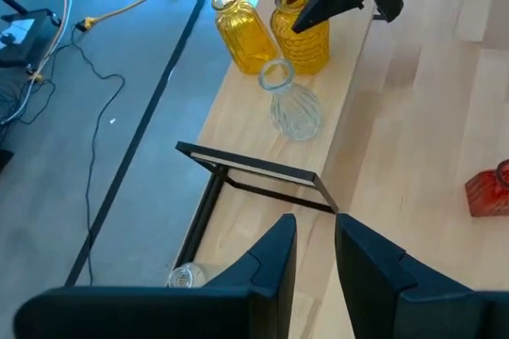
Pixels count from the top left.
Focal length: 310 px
- If this picture were rotated 180 degrees, would the red vase located at (495,188) end up to the right or left of the yellow vase located at (241,28)?
= left
- If the image is cropped to the columns between its left edge and the yellow vase located at (241,28)'s center, is the red vase located at (495,188)'s center inside the crop?
= no
- If objects were handed over in order from the top of the image to the bottom, which of the red vase located at (495,188) or the yellow vase located at (241,28) would be handed over first?
= the yellow vase
